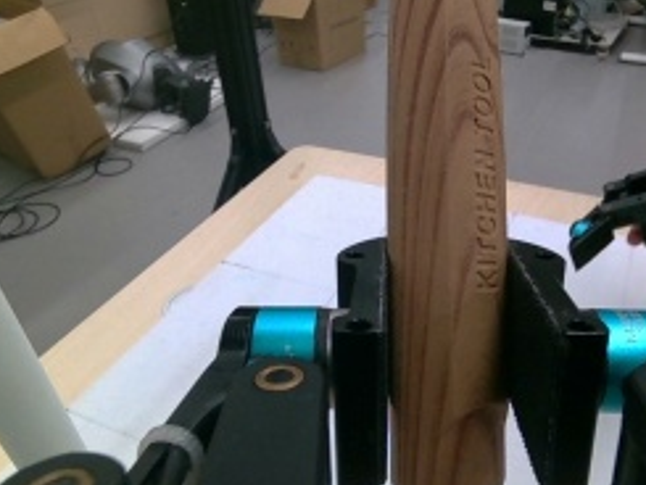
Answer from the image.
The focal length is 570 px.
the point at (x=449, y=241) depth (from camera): 8.8 cm
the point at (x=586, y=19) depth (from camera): 338.8 cm
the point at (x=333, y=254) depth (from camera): 59.8 cm
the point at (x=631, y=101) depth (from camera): 260.6 cm
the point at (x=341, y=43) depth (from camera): 313.2 cm
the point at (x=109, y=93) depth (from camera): 246.2 cm
